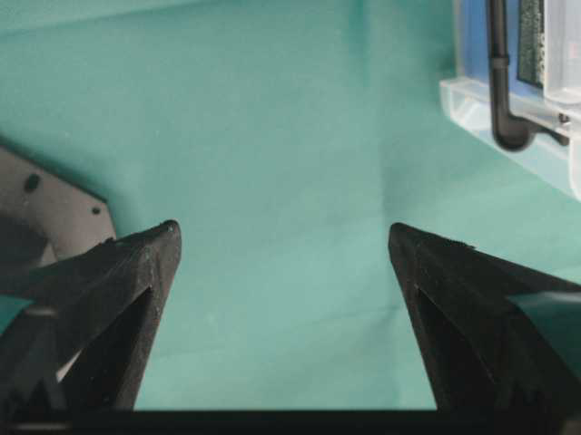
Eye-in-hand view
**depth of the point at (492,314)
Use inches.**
About 4 in.

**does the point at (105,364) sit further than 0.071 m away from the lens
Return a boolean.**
true

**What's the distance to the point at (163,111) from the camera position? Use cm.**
About 37 cm.

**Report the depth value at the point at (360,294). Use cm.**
About 45 cm.

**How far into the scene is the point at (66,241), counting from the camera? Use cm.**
Its depth is about 37 cm.

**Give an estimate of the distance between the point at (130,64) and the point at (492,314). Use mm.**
Looks like 304 mm.

